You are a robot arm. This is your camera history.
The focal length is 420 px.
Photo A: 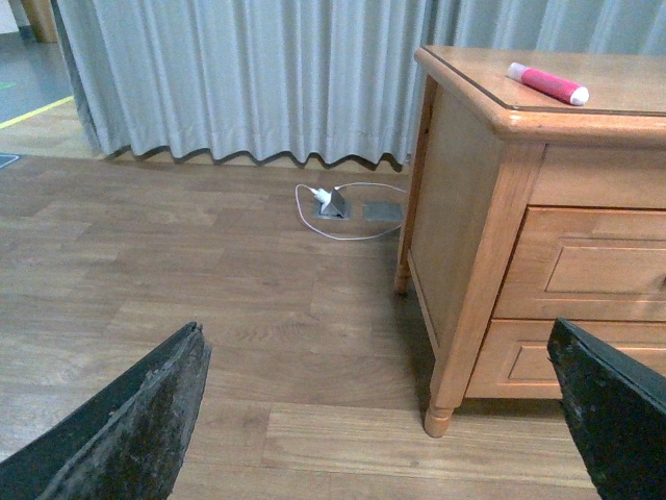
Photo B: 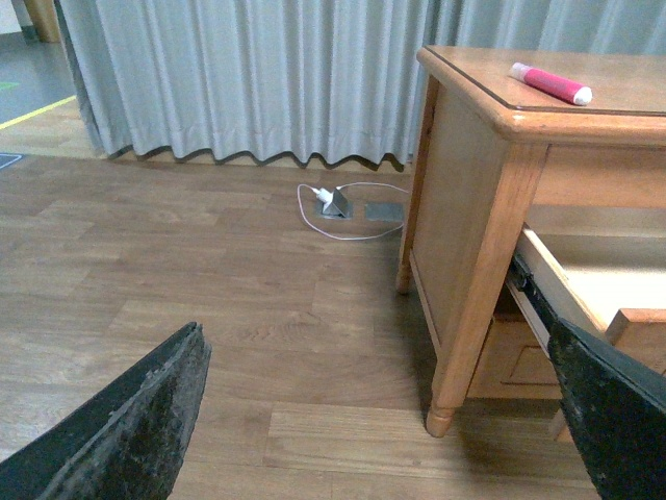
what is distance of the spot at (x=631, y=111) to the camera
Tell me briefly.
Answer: Maybe 359 mm.
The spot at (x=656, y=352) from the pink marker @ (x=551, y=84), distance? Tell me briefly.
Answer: Roughly 257 mm.
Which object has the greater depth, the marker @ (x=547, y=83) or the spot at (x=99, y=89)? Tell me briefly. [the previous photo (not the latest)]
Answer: It would be the spot at (x=99, y=89).
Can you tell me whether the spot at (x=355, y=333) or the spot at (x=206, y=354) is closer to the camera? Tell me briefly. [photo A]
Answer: Pretty sure it's the spot at (x=206, y=354).
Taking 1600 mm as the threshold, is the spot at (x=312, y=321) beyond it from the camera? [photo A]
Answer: No.
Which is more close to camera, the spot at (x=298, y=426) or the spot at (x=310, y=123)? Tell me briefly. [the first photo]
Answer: The spot at (x=298, y=426), I think.
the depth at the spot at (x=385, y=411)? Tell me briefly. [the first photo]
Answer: 706 mm.
